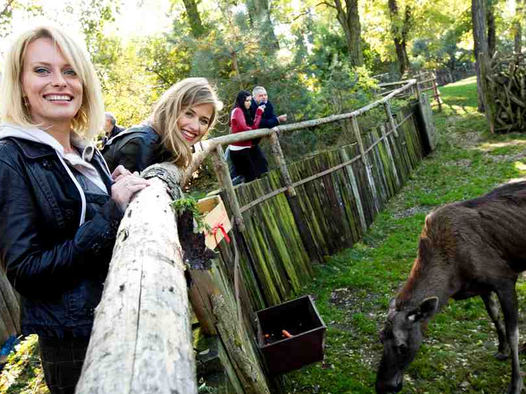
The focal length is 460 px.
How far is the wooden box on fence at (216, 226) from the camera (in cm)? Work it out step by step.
Endpoints: (204, 197), (216, 248)
Real span ≈ 35.0 cm
Span in pixels = √((216 − 204)² + (248 − 197)²) = 52 px
Distance from the camera = focal length × real span / span in pixels = 460 × 35.0 / 52 = 309.6 cm
